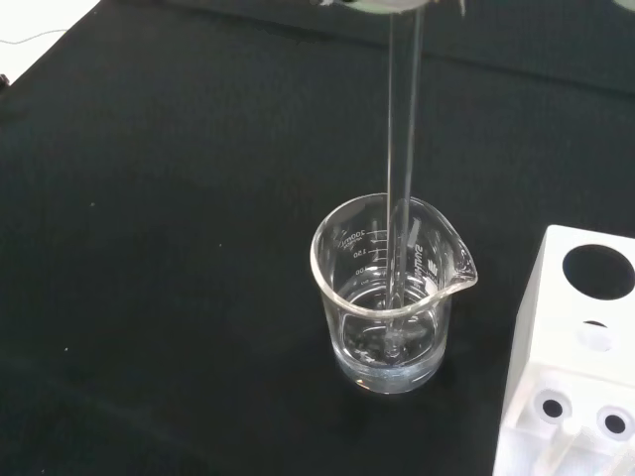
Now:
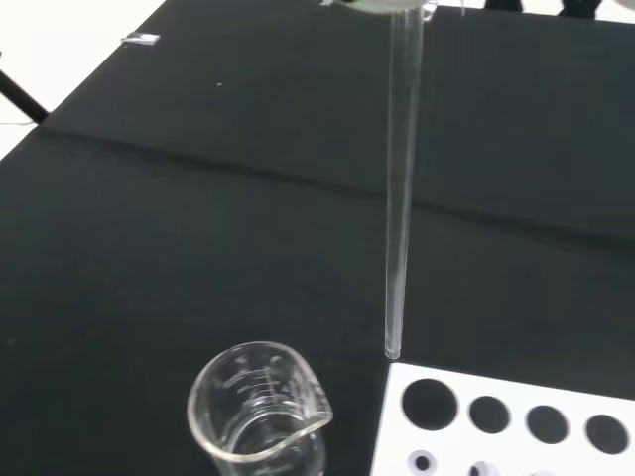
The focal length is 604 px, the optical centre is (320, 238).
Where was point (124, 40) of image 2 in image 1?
out of view
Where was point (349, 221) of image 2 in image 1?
[463, 96]
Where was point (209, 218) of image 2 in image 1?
[302, 89]
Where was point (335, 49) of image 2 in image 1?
out of view
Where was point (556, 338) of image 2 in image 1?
out of view
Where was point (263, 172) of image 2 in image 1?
[361, 42]
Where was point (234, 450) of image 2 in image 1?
[345, 322]
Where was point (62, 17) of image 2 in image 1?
out of view
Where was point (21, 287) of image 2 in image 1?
[100, 152]
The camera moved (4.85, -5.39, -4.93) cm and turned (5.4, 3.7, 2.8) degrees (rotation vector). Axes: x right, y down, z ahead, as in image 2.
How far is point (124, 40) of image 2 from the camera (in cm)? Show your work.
In image 1: out of view, so can't triangulate
Depth by eye ≈ 75.4 cm
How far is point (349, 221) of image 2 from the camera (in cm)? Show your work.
In image 1: (463, 96)
Lens distortion: small
Corrected for the turn = (463, 96) rotated by (-5.4, -3.7, -2.8) degrees = (415, 151)
Shift in y = 151 - 221 = -70 px
Pixels from centre = 151 - 238 = -87 px
Depth = (focal length * move down - pixels from centre * move ahead) / shift = (604 * (-5.39) - (-87) * (-4.93)) / (-70) = (-3255.56 - 428.91) / (-70) = -3684.47 / (-70) = 52.6 cm
